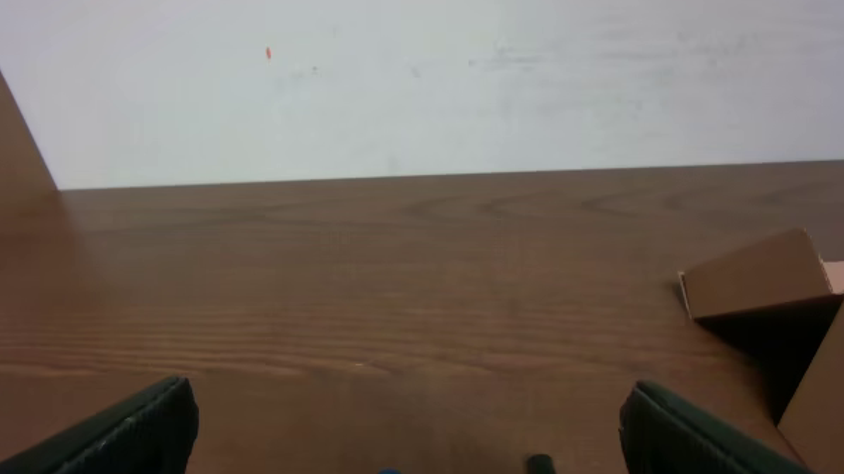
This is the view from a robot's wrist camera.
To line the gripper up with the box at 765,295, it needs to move 21 cm to the right.
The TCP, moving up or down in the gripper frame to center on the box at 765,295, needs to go 7 cm down.
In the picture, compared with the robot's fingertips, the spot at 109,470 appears lower.
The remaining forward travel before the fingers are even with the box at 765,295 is 15 cm.
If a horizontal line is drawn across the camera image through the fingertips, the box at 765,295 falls above it.
